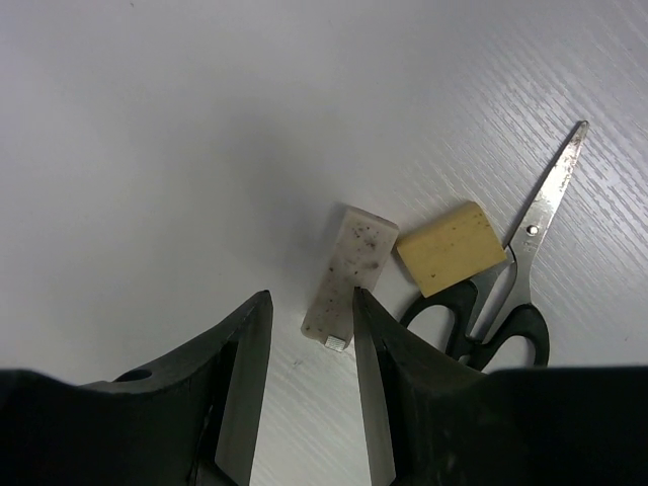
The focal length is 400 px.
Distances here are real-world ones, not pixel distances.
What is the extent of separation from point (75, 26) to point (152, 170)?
0.061 m

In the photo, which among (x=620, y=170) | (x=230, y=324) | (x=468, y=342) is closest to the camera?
(x=230, y=324)

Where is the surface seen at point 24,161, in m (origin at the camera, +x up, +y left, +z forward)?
(0.037, 0.130, 0.171)

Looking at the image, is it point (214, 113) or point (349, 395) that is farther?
point (349, 395)

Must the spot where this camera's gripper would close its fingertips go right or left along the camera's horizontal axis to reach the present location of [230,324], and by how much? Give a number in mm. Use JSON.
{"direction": "left", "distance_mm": 20}

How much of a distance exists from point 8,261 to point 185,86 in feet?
0.403

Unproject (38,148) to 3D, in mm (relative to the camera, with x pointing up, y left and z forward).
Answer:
(42, 122, 169)

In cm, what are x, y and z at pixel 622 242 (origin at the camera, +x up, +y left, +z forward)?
(0.1, -10.5, 14.1)

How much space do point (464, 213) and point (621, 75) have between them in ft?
0.216

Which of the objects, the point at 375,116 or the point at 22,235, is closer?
the point at 375,116

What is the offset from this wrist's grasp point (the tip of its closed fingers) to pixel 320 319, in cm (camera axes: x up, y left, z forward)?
(-1.1, -0.3, 1.6)

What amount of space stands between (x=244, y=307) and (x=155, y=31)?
110mm

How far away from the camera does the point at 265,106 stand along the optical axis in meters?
0.149

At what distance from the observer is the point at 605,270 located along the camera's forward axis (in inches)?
5.67

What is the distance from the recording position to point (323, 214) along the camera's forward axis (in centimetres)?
15.5

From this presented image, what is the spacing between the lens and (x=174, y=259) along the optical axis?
171 millimetres

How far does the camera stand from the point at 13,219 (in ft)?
0.590

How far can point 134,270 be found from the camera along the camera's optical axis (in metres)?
0.176

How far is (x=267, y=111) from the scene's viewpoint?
14.9cm

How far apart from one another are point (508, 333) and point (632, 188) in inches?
2.59

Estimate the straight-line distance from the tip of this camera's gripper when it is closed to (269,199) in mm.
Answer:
42

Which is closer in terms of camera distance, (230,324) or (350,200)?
(230,324)

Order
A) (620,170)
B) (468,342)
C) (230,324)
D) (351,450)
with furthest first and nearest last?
(351,450)
(468,342)
(620,170)
(230,324)

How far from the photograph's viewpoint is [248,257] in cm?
16.5

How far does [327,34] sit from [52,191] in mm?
134

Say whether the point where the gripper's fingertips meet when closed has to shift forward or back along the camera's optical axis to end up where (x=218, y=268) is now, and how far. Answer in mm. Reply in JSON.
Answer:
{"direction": "forward", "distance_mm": 19}

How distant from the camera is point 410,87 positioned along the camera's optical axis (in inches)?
5.47
